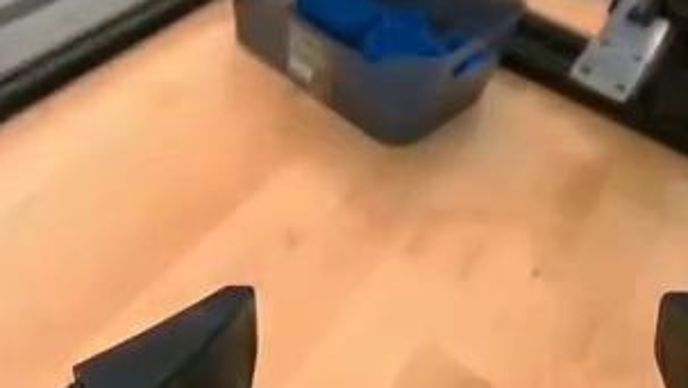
Between the surface at (393, 189) and the surface at (203, 37), the one lying at greater depth is the surface at (203, 37).
Taking depth into account, the surface at (664, 203) and the surface at (203, 37) are 14.6 in apart.
The depth of the surface at (664, 203) is 20.7 in.
The surface at (571, 325) appears at a camera distance of 17.1 in.
The photo places the surface at (452, 175) at a depth of 20.1 in.
The camera's distance to the surface at (686, 255) comes out to 19.3 in.
The camera is separated from the surface at (296, 166) by 19.6 in.
